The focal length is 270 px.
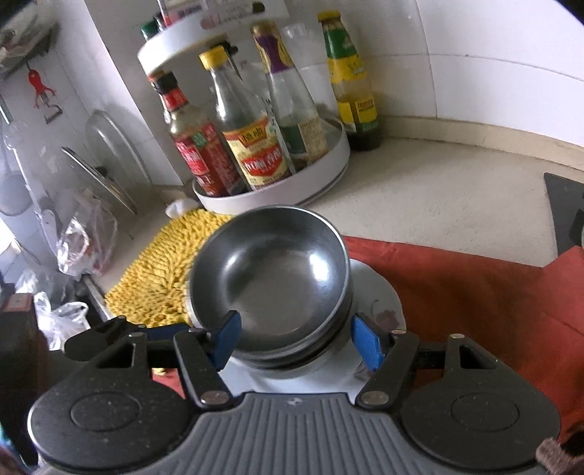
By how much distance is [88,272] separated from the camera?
1.614 ft

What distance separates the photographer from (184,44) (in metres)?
0.24

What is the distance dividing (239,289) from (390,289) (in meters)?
0.13

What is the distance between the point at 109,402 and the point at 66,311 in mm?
566

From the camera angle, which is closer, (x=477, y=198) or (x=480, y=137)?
(x=477, y=198)

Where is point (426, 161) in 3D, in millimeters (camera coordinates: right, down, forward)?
(220, -149, 394)

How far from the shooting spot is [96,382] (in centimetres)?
5.1

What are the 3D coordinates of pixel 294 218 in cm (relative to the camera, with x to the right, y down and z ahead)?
(0.1, -2.2, 18.2)

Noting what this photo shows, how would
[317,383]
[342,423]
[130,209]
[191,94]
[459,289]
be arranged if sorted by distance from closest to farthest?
[342,423] < [317,383] < [459,289] < [191,94] < [130,209]

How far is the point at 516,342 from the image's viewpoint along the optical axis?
0.17 metres

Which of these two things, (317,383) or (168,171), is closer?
(317,383)

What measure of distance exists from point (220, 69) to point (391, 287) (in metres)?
0.31

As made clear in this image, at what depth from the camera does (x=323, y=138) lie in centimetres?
37.8

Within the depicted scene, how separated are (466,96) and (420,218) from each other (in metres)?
0.26

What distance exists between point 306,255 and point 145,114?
465 mm

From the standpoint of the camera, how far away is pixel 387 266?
0.929 feet

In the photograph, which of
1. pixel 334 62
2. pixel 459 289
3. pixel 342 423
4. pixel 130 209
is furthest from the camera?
pixel 130 209

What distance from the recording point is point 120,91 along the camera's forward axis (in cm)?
38.8

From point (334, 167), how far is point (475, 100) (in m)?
0.29

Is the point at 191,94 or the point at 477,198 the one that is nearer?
the point at 477,198

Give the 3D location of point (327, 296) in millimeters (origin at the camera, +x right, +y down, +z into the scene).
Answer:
(22, 28, 169)

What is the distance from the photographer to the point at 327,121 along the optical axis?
484mm

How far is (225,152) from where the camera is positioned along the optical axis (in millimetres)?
381
